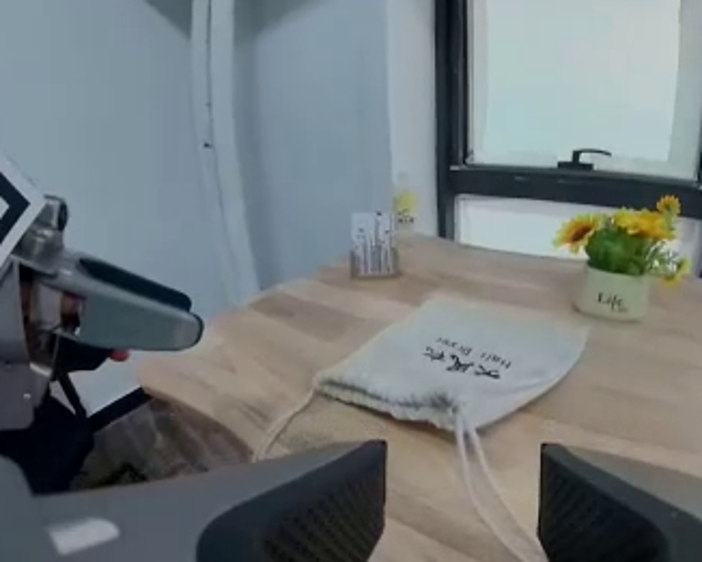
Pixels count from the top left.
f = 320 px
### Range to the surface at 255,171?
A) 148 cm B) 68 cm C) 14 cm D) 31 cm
A

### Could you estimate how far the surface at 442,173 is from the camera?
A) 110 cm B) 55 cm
A

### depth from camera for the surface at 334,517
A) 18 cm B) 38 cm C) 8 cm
C

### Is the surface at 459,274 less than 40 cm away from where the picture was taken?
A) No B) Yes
A

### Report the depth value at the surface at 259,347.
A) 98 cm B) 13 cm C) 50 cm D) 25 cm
C

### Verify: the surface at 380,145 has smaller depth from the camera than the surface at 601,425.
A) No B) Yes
A

